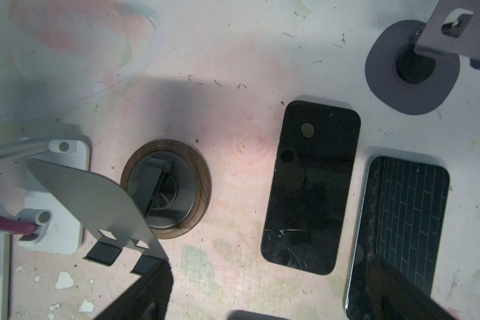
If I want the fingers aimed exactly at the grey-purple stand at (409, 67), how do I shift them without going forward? 5.4in right and 2.7in up in the tool frame.
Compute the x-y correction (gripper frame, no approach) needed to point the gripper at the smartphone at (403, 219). It's 5.0in right and 1.9in down in the gripper's frame.
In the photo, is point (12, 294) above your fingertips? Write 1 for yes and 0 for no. 0.
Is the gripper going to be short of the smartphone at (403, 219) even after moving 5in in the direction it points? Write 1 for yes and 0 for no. 0
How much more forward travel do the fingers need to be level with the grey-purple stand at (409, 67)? Around 5.7in to go.
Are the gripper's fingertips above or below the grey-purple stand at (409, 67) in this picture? The gripper's fingertips appear below the grey-purple stand at (409, 67) in the picture.
